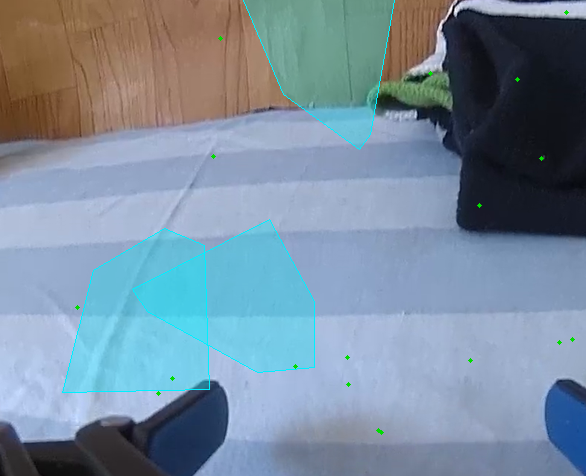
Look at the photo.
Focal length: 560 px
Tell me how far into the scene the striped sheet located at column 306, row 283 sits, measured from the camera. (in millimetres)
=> Around 235 mm
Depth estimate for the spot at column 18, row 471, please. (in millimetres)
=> Around 77 mm
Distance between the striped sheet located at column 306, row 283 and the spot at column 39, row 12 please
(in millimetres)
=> Around 423 mm
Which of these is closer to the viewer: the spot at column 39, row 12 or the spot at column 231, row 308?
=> The spot at column 231, row 308
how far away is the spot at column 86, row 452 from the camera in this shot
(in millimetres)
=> Around 87 mm
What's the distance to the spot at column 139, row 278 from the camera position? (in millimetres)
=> Around 259 mm
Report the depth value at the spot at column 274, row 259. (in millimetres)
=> Around 255 mm
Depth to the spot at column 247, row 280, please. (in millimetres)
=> Around 244 mm
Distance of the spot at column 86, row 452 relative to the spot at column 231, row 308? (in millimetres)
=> Around 143 mm
